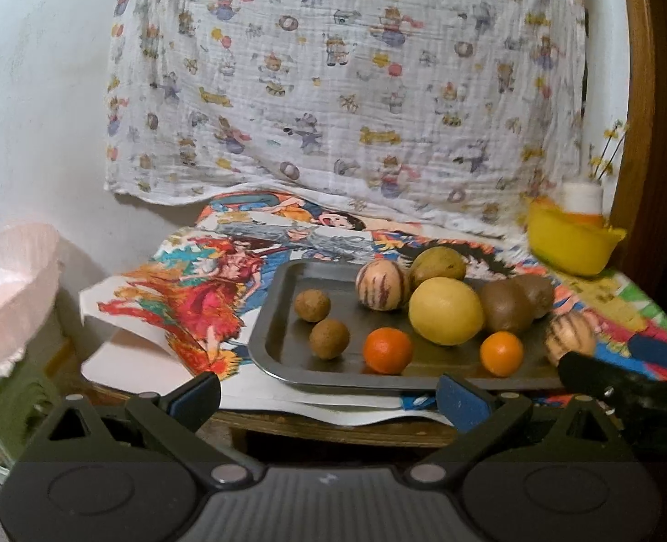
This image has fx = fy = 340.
> Please estimate how far the surface at (x=383, y=108) lies from the surface at (x=478, y=77). Use meters.
0.196 m.
> In the actual world, the surface at (x=192, y=41) is how far from the surface at (x=567, y=185)? Use meters.
0.732 m.
> dist the surface at (x=237, y=65) to the surface at (x=485, y=60)? Use meters.
0.457 m.
> Is the surface at (x=567, y=185) in excess of 0.2 m from the lens?
Yes.
> What's the distance to the surface at (x=237, y=65) from the camera position? Use meters.
0.527 m.
> Camera-to-surface at (x=485, y=60) range? Use meters.
0.493 m.
> What's the camera's distance to the surface at (x=478, y=77)? Use meters.
0.508 m.
> What distance is the surface at (x=192, y=41) from the camera at? Use meters.
0.508 m.
